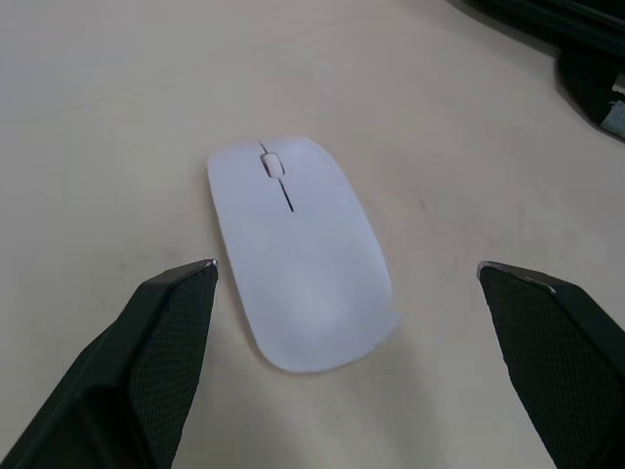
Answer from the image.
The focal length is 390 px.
Given the spot at x=151, y=317 and the spot at x=537, y=24, return the one farther from the camera.
=> the spot at x=537, y=24
Could you figure out which of the spot at x=399, y=418 and the spot at x=569, y=296 is farther away?
=> the spot at x=399, y=418
If I'm looking through this camera, how far away is the spot at x=545, y=89?
=> about 9.1 inches
For the spot at x=595, y=339 and the spot at x=272, y=242, whose distance to the camera is larger?
=> the spot at x=272, y=242
